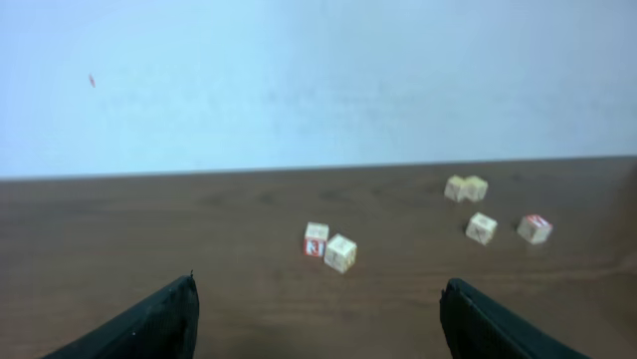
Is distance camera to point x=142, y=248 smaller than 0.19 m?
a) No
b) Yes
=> a
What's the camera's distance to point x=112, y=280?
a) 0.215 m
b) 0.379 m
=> b
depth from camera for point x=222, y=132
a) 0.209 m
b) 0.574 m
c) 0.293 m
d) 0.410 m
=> b
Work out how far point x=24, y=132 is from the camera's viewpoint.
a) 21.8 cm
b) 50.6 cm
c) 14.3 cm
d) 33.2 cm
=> b
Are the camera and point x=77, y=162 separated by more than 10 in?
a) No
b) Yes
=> b
